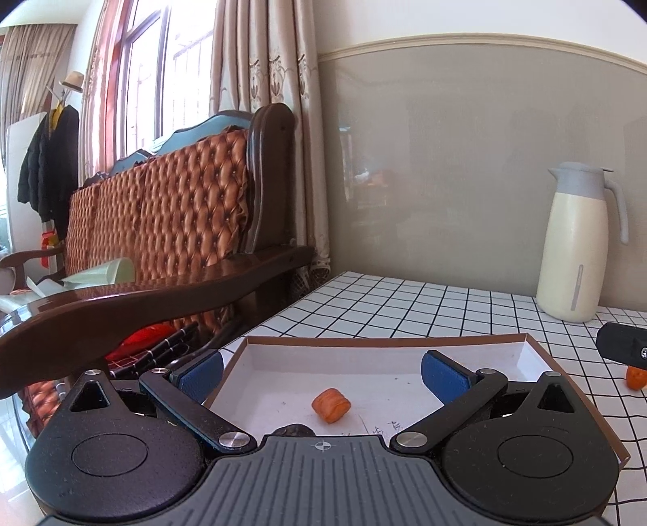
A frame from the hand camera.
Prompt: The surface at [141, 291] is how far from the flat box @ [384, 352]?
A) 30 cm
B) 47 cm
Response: A

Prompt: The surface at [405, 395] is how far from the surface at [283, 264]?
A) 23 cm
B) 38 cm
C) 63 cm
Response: B

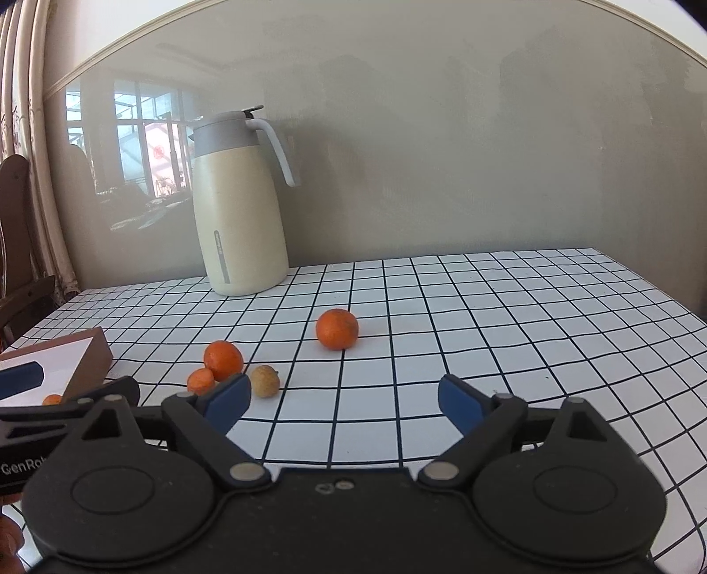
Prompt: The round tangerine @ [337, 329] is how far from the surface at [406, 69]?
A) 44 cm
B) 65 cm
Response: A

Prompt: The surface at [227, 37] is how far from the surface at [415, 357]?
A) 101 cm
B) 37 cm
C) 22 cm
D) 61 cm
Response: D

